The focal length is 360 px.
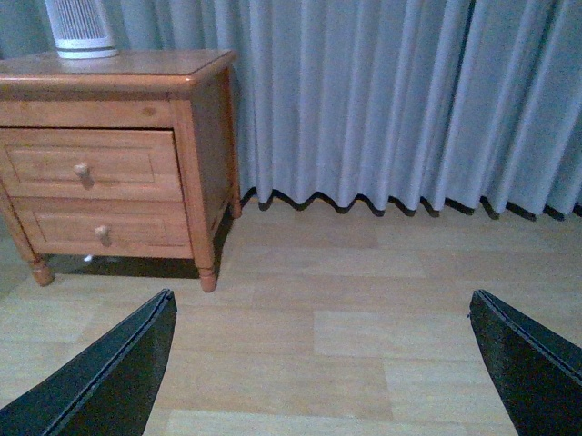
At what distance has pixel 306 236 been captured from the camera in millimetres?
1112

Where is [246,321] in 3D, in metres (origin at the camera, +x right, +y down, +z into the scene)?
(-0.100, 0.223, 0.817)

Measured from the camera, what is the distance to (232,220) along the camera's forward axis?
1188mm

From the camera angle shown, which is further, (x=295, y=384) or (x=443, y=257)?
(x=443, y=257)

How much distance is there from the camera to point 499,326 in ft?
0.29

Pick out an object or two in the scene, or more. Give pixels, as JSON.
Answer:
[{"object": "nightstand", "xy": [118, 73]}]

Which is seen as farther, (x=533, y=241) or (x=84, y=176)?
(x=533, y=241)

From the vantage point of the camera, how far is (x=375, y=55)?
957mm

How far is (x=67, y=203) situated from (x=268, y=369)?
53.0 centimetres

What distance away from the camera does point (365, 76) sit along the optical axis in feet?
3.20

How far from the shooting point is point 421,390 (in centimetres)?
67.1

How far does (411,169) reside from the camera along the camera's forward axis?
115.4 centimetres

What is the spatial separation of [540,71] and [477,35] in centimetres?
23.5

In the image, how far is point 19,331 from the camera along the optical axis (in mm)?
779

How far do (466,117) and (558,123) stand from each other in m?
0.26

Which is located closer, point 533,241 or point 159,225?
point 159,225

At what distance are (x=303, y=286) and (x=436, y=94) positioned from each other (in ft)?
2.03

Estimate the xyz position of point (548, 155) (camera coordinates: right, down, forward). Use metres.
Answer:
(0.782, -0.203, 1.089)
